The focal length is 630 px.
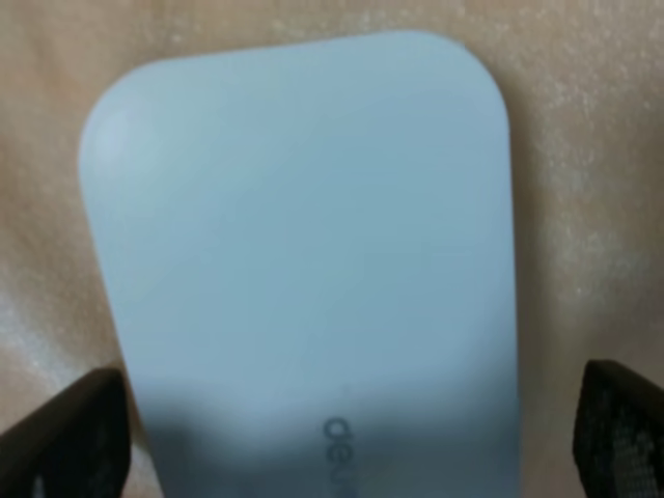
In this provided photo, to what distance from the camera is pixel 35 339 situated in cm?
12.4

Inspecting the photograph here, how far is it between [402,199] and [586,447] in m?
0.056

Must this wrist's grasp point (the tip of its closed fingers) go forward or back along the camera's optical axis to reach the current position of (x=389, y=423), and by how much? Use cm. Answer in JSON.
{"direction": "back", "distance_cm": 2.1}

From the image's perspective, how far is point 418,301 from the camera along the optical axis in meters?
0.093

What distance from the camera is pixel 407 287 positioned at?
9.3cm

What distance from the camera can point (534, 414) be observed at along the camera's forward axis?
13.9 cm

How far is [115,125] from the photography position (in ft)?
0.272

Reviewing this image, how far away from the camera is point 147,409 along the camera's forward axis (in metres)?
0.097

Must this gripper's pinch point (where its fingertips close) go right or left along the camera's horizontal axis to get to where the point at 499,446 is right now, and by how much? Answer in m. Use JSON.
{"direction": "right", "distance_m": 0.024}

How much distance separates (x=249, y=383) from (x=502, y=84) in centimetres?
6.7

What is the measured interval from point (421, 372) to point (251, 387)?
0.085 ft

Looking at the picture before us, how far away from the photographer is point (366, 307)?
9.3 cm

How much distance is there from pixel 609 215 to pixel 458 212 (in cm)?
4.9

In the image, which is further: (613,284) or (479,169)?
(613,284)

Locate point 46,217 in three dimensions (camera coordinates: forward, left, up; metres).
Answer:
(0.115, 0.052, 0.006)

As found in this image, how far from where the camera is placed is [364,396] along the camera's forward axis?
0.098m

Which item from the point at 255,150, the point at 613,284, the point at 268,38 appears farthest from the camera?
the point at 613,284

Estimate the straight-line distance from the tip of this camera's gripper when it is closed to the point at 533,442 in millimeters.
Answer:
49

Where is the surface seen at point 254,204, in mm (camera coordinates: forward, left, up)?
(87, 11, 6)

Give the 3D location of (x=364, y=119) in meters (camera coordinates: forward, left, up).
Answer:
(0.085, -0.004, 0.017)

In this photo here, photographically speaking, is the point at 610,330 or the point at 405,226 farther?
the point at 610,330

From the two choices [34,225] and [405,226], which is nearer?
[405,226]

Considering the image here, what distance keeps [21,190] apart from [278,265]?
0.054 metres

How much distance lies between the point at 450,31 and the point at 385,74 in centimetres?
3.1

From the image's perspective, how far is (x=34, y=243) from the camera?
11.7 centimetres

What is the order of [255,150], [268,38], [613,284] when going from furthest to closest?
[613,284] > [268,38] > [255,150]

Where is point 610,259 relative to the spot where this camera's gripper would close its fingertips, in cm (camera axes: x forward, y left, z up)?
(0.6, -5.2, 2.8)
